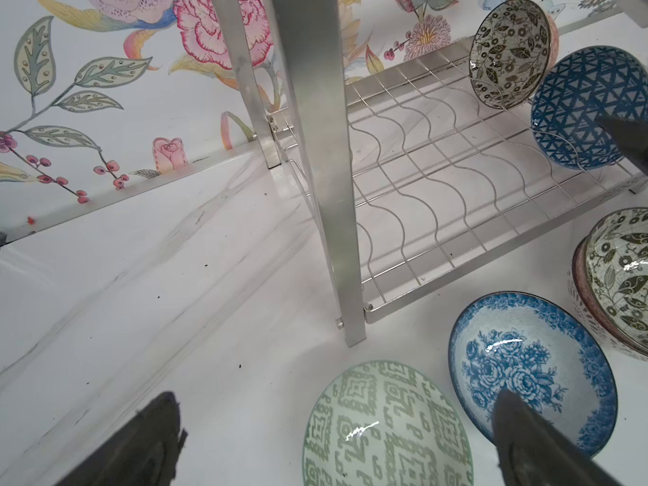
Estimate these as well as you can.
How far does the green-patterned bowl at (389, 444) sit from point (289, 49)?
[A] 29.0 cm
[B] 58.0 cm
[C] 41.0 cm
A
Does the blue floral bowl at (526, 361) appear deeper in the image than point (565, 99)?
[A] No
[B] Yes
A
Give the 3D distance separating the black-leaf bowl at (508, 51) and the blue floral bowl at (526, 361).
[A] 22.4 cm
[B] 13.2 cm
[C] 38.0 cm
[D] 64.5 cm
C
i need the depth for the blue-white triangle bowl at (585, 100)
[A] 346.1 cm
[B] 32.9 cm
[C] 72.0 cm
[D] 157.9 cm
B
the depth at the green-patterned bowl at (389, 444)?
[A] 40.7 cm
[B] 27.7 cm
[C] 18.8 cm
B
Of the black-leaf bowl at (508, 51) and point (268, 453), which sits deeper in the scene?
[A] point (268, 453)
[B] the black-leaf bowl at (508, 51)
B
